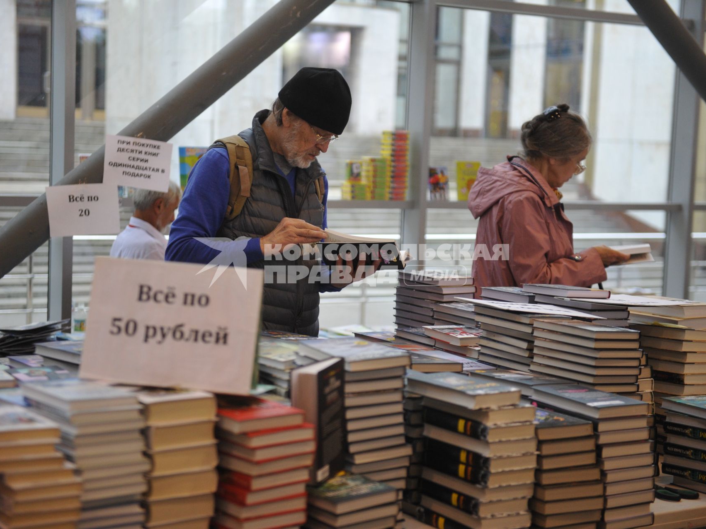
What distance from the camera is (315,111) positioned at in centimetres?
227

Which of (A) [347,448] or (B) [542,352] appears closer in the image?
(A) [347,448]

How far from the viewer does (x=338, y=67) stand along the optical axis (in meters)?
7.38

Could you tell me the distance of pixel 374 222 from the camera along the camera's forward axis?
7.18 metres

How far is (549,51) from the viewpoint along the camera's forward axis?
822cm

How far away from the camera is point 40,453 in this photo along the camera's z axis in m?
1.17

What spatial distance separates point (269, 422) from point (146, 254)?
246 centimetres

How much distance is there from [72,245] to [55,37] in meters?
0.97

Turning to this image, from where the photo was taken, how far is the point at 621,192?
8.13 m

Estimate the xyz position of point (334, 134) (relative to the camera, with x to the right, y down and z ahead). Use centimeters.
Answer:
(-6, -42, 235)

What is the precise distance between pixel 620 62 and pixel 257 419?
25.4ft

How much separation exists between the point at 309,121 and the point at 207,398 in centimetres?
121

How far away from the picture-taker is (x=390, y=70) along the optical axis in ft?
21.6

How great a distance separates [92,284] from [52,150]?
2442mm

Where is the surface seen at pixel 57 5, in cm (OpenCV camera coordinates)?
(-136, -119, 337)

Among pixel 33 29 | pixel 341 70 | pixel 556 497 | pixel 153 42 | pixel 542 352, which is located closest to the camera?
pixel 556 497

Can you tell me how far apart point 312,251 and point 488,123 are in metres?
6.12

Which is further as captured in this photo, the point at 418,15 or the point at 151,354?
the point at 418,15

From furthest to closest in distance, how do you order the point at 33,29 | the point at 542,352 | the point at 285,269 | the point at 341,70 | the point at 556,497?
the point at 341,70, the point at 33,29, the point at 285,269, the point at 542,352, the point at 556,497

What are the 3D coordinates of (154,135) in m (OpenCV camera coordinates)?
(-0.71, -0.46, 2.63)

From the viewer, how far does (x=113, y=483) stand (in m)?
1.21

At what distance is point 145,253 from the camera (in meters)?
3.57

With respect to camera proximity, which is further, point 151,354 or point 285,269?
point 285,269
